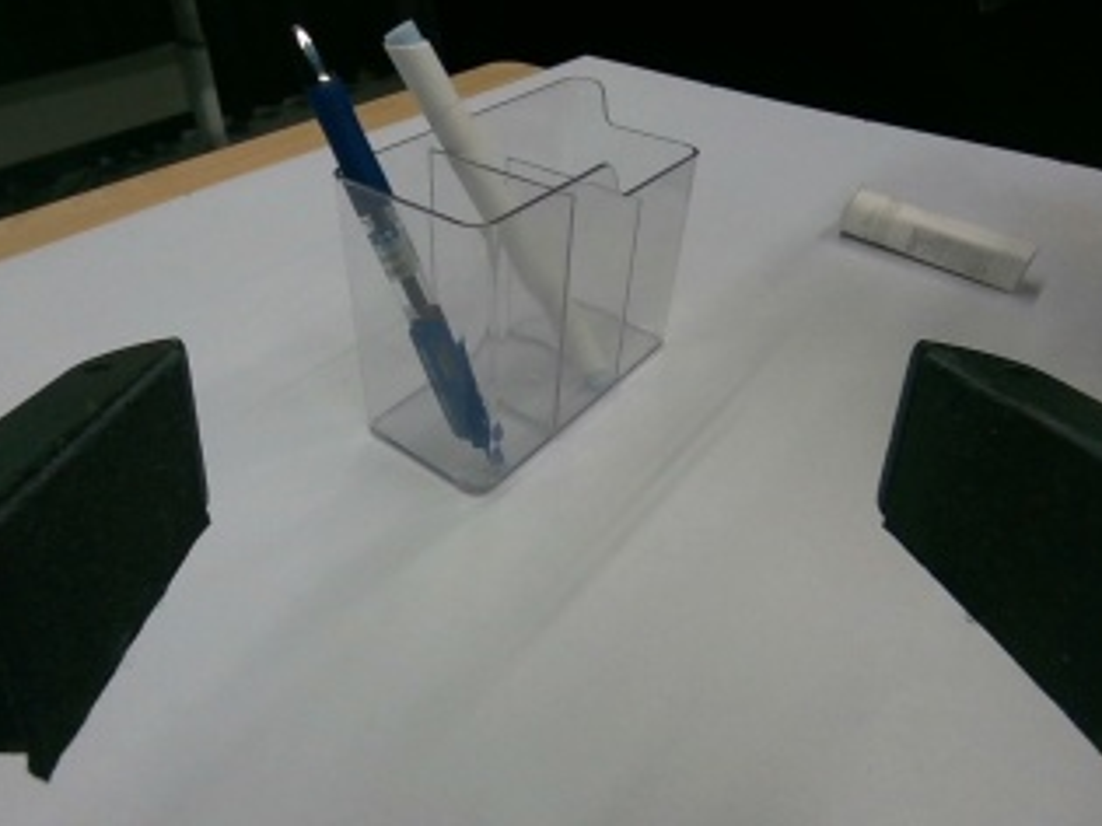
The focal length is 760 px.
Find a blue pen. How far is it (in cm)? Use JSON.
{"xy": [442, 348], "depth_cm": 23.6}
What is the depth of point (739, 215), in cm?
43.2
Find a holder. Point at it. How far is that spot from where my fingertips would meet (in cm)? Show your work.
Where the fingertips would meet: pixel (557, 419), depth ≈ 11.2 cm
Holder: pixel (544, 274), depth ≈ 23.1 cm
Ahead = object depth - fingertip depth = 23.1 - 11.2 = 11.9 cm
Right of the fingertips ≈ 0.7 cm
Down from the fingertips ≈ -4.2 cm
Straight-line distance = sqrt(ahead^2 + right^2 + down^2) = sqrt(11.9^2 + 0.7^2 + (-4.2)^2) = 12.6 cm
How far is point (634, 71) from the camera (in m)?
0.651
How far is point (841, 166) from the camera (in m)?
0.485
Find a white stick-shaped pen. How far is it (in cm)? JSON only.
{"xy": [421, 68], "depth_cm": 23.6}
